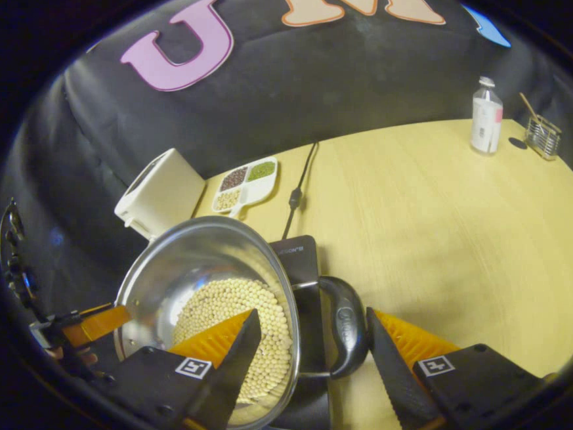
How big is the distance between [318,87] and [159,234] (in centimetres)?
48.3

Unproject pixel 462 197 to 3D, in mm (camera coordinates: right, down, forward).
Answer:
(264, -37, 237)

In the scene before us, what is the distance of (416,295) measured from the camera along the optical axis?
19.2 cm

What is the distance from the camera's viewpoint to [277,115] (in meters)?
0.426

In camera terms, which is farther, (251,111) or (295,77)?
(251,111)

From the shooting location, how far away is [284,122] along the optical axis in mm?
440

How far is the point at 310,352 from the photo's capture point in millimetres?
159

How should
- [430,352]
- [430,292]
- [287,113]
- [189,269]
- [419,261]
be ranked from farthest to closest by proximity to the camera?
[287,113], [189,269], [419,261], [430,292], [430,352]

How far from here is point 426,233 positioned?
23.3 cm

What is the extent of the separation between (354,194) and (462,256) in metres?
0.201

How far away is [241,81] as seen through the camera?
0.360 m

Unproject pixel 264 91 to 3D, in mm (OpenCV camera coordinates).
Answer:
(-55, -299, 378)

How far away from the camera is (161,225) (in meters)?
0.395

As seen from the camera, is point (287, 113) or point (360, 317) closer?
point (360, 317)

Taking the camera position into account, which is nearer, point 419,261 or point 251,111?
point 419,261

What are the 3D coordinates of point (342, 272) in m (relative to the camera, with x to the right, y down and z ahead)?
(0.071, 0.085, 0.255)

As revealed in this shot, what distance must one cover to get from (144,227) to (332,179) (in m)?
0.402

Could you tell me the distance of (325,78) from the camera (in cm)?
34.0

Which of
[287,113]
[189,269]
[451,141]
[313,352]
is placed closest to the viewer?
[313,352]

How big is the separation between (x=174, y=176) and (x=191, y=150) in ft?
0.287

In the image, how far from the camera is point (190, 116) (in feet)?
1.315

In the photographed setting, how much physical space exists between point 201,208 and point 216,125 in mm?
229

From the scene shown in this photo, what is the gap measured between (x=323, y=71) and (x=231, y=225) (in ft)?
1.253
